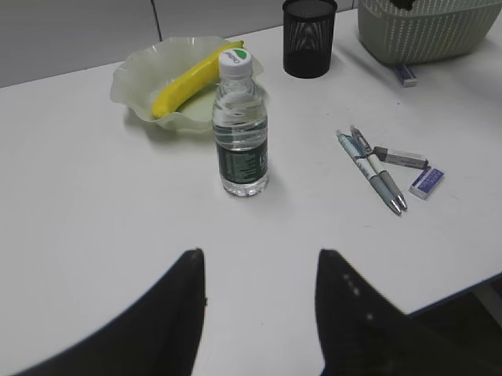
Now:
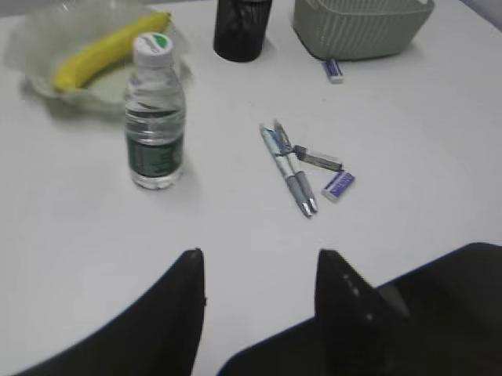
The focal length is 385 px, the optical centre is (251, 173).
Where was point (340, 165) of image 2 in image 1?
[426, 162]
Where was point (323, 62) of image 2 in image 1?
[393, 68]
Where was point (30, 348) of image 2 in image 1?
hidden
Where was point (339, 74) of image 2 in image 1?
[412, 77]
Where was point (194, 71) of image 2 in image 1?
[269, 90]
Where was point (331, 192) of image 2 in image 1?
[419, 188]
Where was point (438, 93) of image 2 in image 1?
out of view
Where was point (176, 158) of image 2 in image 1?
[261, 164]
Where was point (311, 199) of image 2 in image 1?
[399, 197]
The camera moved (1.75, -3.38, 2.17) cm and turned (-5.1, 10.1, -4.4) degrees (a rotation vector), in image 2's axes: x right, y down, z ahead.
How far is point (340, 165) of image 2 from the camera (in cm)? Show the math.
Match in image 1: (426, 162)
Lens distortion: small
Corrected for the turn = (426, 162) rotated by (5.1, -10.1, 4.4) degrees = (352, 139)
Shift in y = 139 − 165 = -26 px
Pixels from centre = 139 − 173 = -34 px
Depth = (focal length × move down − pixels from centre × move ahead) ÷ shift = (385 × (-3.38) − (-34) × 2.17) ÷ (-26) = (-1301.3 − (-73.78)) ÷ (-26) = -1227.52 ÷ (-26) = 47.2 cm
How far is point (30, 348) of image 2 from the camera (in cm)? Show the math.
Match in image 1: hidden, so can't triangulate
Depth by eye ≈ 31.0 cm
